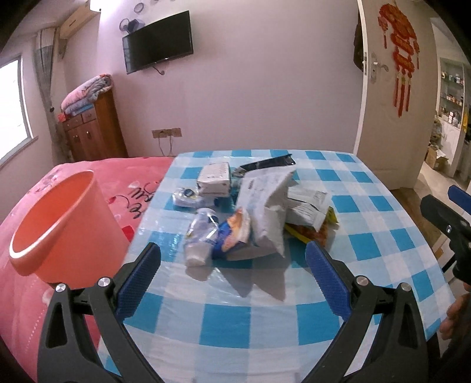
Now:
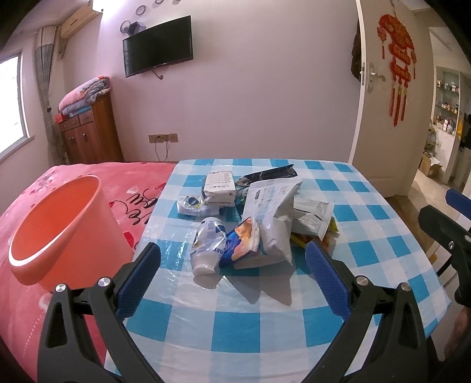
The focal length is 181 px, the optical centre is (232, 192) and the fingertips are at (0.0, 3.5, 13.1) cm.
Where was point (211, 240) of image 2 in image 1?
[203, 231]
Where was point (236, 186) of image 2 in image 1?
[232, 176]
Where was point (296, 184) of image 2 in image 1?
[289, 173]
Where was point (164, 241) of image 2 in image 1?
[159, 232]
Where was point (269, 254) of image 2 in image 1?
[259, 245]
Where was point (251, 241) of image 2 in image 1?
[240, 232]
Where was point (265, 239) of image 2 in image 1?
[256, 230]
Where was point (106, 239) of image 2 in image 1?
[101, 232]
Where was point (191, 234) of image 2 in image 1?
[185, 225]
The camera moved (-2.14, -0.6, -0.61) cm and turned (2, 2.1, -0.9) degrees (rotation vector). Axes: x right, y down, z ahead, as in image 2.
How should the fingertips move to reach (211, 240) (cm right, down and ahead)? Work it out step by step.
Same point in image 1: (203, 231)
Lens distortion: small
Corrected for the turn = (203, 231) rotated by (-2, -2.1, 0.9) degrees = (195, 237)
Disparity in x = 195 - 211 = -16 px
Pixels from centre = 195 - 232 = -37 px
Depth = (focal length · move right - pixels from centre · move ahead) / disparity = (181 · (-2.14) - (-37) · (-0.61)) / (-16) = (-387.34 - 22.57) / (-16) = -409.91 / (-16) = 25.6 cm
Right of the camera ≈ -3.1 cm
Down from the camera ≈ 7.0 cm
From the fingertips = (right, down, depth) - fingertips = (-3.1, 7.0, 25.6) - (0.0, 3.5, 13.1) = (-3.1, 3.5, 12.5) cm
Between the fingers? no
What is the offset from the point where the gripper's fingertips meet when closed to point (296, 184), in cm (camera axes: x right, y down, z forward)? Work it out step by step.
Same point in image 1: (289, 173)
Lens distortion: small
Corrected for the turn = (289, 173) rotated by (-2, -2.1, 0.9) degrees = (282, 180)
Disparity in x = 282 - 296 = -14 px
Pixels from centre = 282 - 232 = 50 px
Depth = (focal length · move right - pixels from centre · move ahead) / disparity = (181 · (-2.14) - 50 · (-0.61)) / (-14) = (-387.34 - (-30.5)) / (-14) = -356.84 / (-14) = 25.5 cm
Right of the camera ≈ 9.3 cm
Down from the camera ≈ -1.1 cm
From the fingertips = (right, down, depth) - fingertips = (9.3, -1.1, 25.5) - (0.0, 3.5, 13.1) = (9.3, -4.6, 12.4) cm
Between the fingers? no
